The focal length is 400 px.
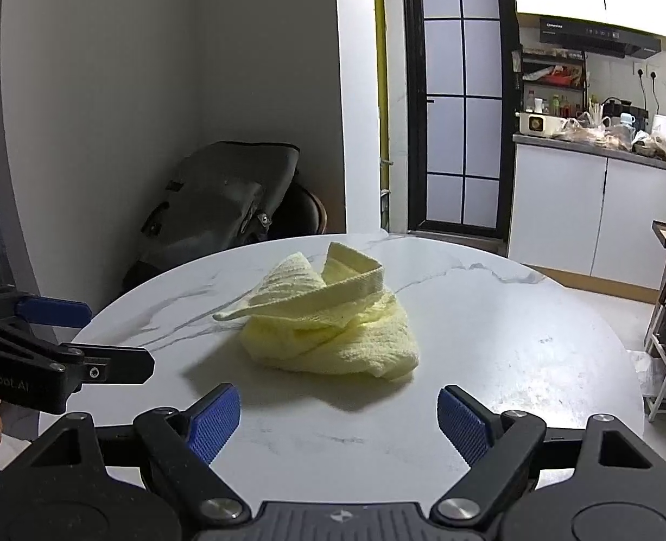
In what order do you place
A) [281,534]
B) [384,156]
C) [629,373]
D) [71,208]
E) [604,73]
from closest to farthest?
1. [281,534]
2. [629,373]
3. [71,208]
4. [604,73]
5. [384,156]

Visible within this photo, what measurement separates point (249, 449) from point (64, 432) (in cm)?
18.6

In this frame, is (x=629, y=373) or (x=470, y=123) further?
(x=470, y=123)

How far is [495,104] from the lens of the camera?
88.79 inches

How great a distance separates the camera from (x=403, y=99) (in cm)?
248.8

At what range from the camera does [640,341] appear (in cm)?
141.8

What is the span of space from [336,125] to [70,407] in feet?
2.812

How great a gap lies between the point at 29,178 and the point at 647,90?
9.381 feet

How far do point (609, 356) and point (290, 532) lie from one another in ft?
1.202

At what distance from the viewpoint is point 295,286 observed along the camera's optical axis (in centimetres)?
33.8

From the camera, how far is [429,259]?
1.742 feet

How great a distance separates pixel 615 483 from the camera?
1.98 inches

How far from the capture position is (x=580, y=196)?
174.2 cm

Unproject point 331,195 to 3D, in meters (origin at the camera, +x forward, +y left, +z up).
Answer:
(1.030, 0.003, 0.195)

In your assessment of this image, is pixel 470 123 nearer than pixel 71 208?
No

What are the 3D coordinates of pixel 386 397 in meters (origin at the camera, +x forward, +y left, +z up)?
(0.283, -0.039, -0.092)

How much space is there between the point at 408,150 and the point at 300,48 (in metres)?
1.814

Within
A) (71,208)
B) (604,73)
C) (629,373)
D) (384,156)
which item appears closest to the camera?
(629,373)

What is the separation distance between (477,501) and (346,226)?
3.302 feet

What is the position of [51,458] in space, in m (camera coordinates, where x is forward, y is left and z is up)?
(0.066, 0.063, -0.040)

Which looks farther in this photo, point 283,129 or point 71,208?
point 283,129

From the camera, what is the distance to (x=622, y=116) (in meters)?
1.618

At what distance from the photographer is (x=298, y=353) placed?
1.012ft
